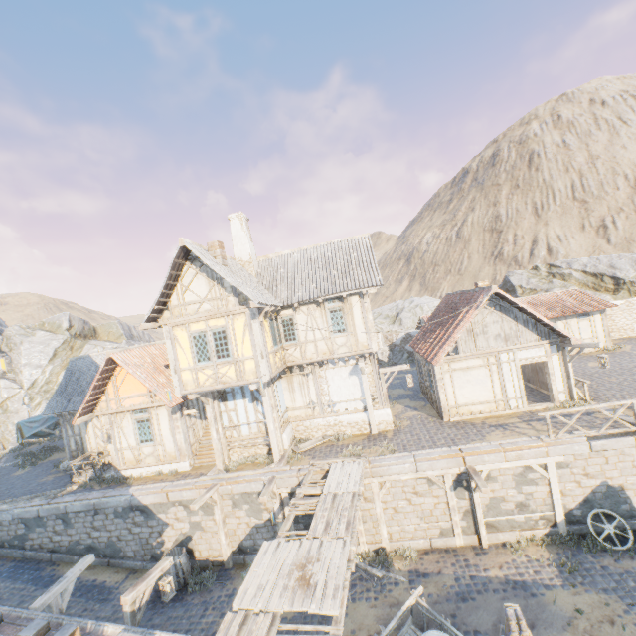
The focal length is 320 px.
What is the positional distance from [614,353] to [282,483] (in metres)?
23.5

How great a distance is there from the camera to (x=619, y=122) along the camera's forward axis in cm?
6169

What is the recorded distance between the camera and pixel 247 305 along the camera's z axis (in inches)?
502

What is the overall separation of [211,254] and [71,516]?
1324cm

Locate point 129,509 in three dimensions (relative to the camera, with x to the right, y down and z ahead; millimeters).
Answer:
(-8175, 8304, 13805)

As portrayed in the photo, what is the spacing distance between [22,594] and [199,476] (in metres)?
7.56

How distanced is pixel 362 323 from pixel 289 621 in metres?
11.2

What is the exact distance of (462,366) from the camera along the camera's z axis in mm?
15234

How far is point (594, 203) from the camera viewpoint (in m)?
51.9

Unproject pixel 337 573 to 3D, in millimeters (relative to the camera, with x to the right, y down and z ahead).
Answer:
(444, 5869, 7293)

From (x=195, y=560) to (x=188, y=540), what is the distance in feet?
2.85

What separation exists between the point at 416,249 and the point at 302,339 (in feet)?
234

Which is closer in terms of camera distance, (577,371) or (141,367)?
(141,367)

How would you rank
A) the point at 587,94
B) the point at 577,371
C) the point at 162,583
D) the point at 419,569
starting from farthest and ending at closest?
the point at 587,94
the point at 577,371
the point at 419,569
the point at 162,583

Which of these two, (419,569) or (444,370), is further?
(444,370)

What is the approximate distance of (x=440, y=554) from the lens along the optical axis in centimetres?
1173

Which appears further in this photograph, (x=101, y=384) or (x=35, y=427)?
(x=35, y=427)

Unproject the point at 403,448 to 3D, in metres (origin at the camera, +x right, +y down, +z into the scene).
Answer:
(3.63, 5.52, 13.42)

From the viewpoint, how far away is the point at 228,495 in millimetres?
13195

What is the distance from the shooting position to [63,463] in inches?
741

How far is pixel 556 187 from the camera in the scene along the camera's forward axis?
2313 inches

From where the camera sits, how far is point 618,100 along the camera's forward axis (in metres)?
65.3

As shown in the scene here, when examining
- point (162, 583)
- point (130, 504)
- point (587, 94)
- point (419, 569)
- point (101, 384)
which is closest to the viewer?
point (162, 583)
